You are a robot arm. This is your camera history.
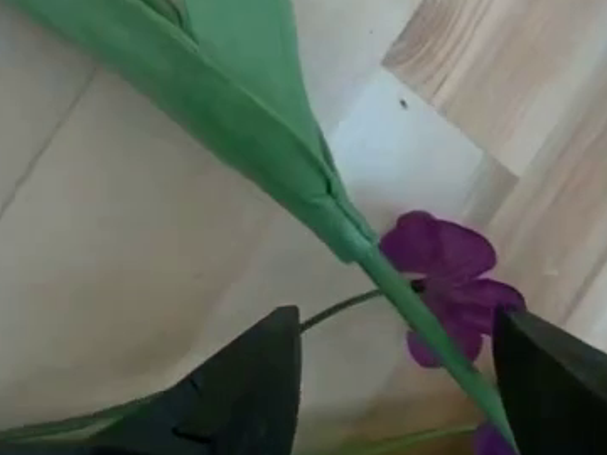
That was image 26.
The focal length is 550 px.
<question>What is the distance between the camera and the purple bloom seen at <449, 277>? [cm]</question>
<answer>Estimated at 12.5 cm.</answer>
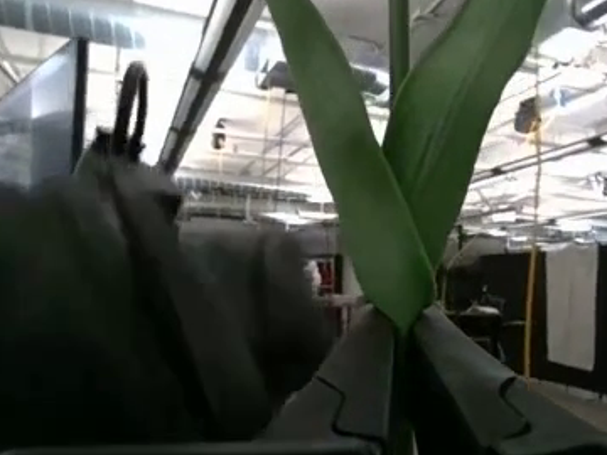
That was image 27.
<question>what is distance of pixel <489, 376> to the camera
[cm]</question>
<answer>Depth: 7.1 cm.</answer>
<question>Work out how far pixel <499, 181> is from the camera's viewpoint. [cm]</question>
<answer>I'd say 504.3 cm.</answer>
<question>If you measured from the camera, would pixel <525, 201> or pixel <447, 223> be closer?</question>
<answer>The nearer one is pixel <447, 223>.</answer>
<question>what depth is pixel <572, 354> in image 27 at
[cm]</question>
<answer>The camera is 530.6 cm from pixel <572, 354> in image 27.</answer>
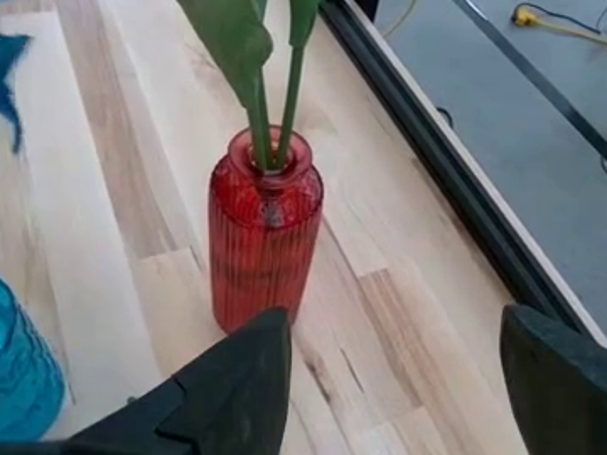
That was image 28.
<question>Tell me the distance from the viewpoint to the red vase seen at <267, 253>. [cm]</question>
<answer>I'd estimate 25.0 cm.</answer>
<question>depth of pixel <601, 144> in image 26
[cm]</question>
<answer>Its depth is about 13.1 cm.</answer>
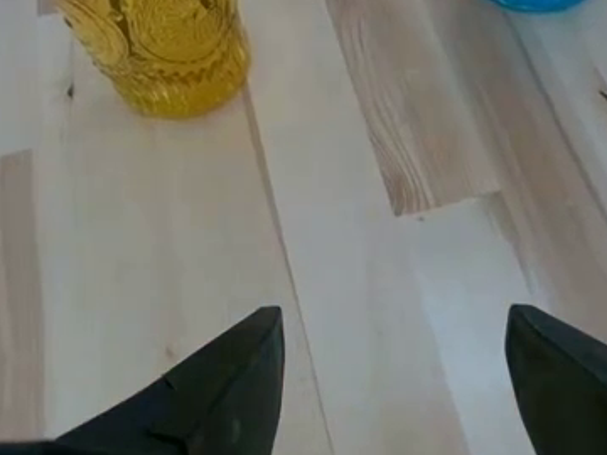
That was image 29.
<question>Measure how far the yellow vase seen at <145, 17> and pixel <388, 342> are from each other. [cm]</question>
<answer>It's about 14.4 cm.</answer>
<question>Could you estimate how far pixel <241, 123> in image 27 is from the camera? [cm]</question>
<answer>521.7 cm or so.</answer>
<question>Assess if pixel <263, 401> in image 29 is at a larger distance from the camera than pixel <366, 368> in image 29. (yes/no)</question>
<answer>No.</answer>
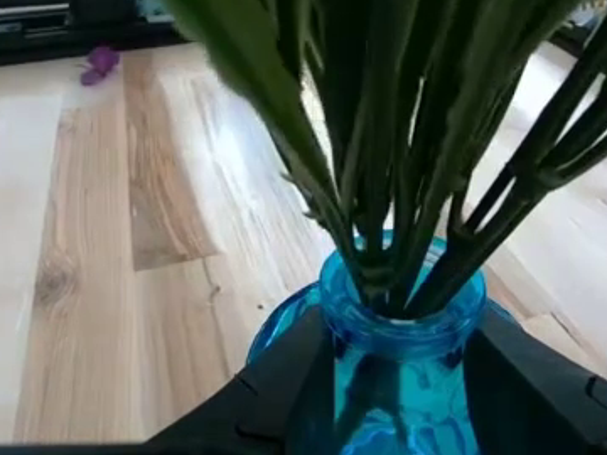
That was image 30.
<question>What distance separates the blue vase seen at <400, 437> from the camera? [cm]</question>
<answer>9.4 cm.</answer>
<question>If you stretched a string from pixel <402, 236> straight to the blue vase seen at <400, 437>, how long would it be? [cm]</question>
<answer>Looks like 3.9 cm.</answer>
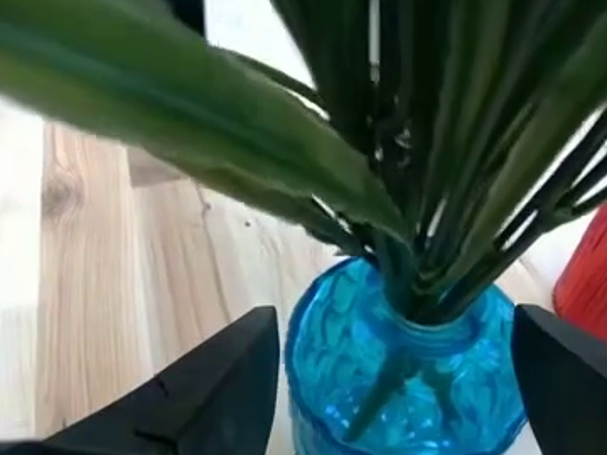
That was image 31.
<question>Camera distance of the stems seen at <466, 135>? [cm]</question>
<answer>Roughly 7.2 cm from the viewpoint.</answer>
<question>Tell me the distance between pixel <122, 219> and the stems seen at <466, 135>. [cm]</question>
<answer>Roughly 22.9 cm in a straight line.</answer>
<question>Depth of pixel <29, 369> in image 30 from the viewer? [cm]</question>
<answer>That's 22.0 cm.</answer>
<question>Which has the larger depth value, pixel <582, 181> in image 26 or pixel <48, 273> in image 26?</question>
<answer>Pixel <582, 181> in image 26 is the farther one.</answer>
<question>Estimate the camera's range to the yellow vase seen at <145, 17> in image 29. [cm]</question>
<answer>19.7 cm, roughly.</answer>
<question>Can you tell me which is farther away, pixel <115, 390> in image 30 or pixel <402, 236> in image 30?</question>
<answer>Pixel <115, 390> in image 30 lies farther out.</answer>
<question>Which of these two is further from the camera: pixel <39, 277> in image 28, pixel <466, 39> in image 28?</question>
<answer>My answer is pixel <466, 39> in image 28.</answer>
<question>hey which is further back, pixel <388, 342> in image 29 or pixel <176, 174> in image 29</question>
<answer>Pixel <176, 174> in image 29, by depth.</answer>
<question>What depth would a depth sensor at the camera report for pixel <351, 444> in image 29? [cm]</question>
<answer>Somewhere near 18.1 cm.</answer>
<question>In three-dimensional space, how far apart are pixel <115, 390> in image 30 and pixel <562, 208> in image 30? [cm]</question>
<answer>Roughly 23.3 cm.</answer>
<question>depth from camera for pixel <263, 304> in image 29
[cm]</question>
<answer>Approximately 20.4 cm.</answer>
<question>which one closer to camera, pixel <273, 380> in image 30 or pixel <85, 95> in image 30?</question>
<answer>Should be pixel <273, 380> in image 30.</answer>
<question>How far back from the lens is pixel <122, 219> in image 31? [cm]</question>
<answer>Depth: 27.3 cm.</answer>
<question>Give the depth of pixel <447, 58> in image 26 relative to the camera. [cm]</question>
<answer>About 12.0 cm.</answer>
